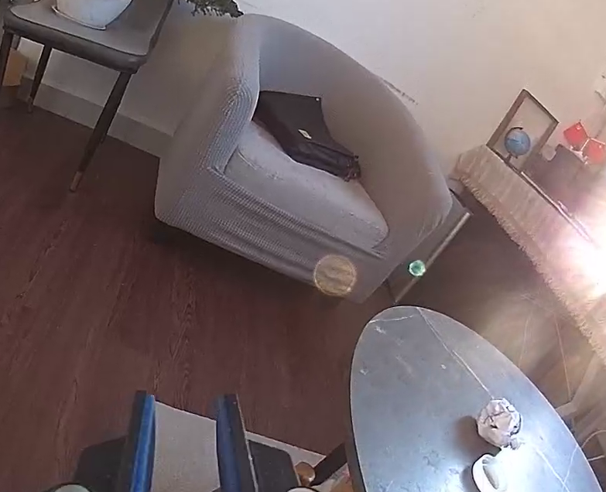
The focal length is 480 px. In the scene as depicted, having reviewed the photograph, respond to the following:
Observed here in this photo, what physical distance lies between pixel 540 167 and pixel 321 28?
105.9 cm

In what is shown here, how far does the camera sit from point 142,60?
113.5 cm

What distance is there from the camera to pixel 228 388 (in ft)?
3.283

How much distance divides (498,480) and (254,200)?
2.942 ft

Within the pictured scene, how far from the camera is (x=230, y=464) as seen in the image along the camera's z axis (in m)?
0.085

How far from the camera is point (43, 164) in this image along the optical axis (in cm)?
125.8

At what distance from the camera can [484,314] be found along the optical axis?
1.931m

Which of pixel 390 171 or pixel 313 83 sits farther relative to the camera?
pixel 313 83

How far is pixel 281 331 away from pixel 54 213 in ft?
2.265

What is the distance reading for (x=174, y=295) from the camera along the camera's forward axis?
44.96 inches

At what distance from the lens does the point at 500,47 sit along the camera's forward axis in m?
1.643

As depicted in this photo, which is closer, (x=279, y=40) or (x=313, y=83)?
(x=279, y=40)

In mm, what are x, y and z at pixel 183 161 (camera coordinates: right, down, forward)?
(-283, -208, 1113)

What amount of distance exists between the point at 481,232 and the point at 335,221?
0.786 meters

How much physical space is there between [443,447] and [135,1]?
1.452 meters

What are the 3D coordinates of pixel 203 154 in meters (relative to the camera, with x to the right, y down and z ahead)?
(-0.225, -0.215, 1.075)

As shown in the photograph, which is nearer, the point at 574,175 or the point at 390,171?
the point at 390,171

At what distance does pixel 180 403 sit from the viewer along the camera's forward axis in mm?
891

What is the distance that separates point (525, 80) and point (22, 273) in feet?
6.217

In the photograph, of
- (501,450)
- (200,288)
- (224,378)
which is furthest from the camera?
(200,288)

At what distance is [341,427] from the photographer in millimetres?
1119

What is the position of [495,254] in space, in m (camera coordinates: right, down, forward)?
(0.772, 0.018, 1.782)

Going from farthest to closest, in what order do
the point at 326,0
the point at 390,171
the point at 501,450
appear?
the point at 326,0 > the point at 390,171 > the point at 501,450
